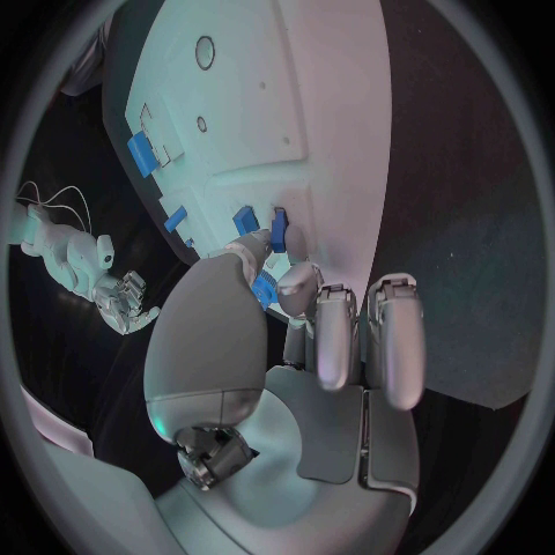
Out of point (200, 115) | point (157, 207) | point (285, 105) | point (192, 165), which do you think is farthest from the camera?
point (157, 207)

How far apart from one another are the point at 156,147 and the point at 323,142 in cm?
20.3

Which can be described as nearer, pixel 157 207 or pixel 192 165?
pixel 192 165

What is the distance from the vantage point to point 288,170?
0.343 feet

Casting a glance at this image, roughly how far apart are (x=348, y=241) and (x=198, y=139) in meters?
0.15

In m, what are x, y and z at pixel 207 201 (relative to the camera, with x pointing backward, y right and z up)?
(-0.184, -0.094, 0.080)

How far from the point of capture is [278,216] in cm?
12.6

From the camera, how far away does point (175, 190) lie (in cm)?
20.9

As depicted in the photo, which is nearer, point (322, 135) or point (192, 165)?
point (322, 135)

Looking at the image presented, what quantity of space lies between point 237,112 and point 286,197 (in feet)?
0.20

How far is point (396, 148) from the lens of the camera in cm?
6.1

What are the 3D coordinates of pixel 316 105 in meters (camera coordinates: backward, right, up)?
(-0.067, 0.020, 0.078)

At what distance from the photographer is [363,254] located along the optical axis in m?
0.12

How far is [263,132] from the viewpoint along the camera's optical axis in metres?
0.09

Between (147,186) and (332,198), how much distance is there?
0.41 metres

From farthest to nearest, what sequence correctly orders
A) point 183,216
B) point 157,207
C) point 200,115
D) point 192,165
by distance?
point 157,207 → point 183,216 → point 192,165 → point 200,115

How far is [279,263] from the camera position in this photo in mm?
193

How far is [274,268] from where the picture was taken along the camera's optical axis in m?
0.21

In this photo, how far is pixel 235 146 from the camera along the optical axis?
4.08 inches

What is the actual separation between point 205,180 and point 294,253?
0.13m

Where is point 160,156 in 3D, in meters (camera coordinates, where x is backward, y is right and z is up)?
(-0.142, -0.150, 0.122)

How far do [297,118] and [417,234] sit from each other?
0.10m

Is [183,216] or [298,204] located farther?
[183,216]
